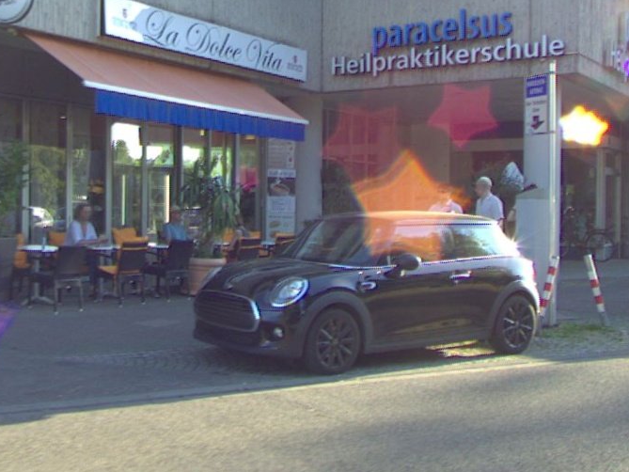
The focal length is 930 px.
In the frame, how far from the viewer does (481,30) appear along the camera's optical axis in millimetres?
17570

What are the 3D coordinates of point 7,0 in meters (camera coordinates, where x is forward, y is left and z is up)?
(10.61, 3.62, 2.72)

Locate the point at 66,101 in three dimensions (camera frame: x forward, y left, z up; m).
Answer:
(14.10, 3.84, 2.03)

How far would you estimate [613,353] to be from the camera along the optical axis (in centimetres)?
1035

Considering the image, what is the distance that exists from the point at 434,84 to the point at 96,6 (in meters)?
8.19

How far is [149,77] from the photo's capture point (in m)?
12.9

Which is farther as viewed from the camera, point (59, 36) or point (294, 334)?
point (59, 36)

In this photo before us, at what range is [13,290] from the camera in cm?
1198

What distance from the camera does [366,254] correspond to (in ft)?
30.7

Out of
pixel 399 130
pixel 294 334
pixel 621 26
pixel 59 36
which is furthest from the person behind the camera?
pixel 399 130

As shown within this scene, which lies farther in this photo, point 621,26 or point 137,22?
point 621,26

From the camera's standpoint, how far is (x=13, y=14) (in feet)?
34.8

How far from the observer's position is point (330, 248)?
31.6 ft

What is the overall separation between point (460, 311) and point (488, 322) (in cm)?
40

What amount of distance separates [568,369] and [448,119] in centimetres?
1759

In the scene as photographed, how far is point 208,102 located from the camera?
13576 millimetres

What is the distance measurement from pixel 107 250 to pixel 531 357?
215 inches

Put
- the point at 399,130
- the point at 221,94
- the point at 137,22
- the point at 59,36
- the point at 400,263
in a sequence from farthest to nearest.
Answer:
the point at 399,130 → the point at 221,94 → the point at 137,22 → the point at 59,36 → the point at 400,263

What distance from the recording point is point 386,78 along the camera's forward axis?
1840 cm

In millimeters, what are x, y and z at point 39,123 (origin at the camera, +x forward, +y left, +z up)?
(16765, 5087, 2021)

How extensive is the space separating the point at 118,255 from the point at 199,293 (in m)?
3.22

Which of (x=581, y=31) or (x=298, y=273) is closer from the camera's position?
(x=298, y=273)

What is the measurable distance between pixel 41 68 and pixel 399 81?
7702 millimetres
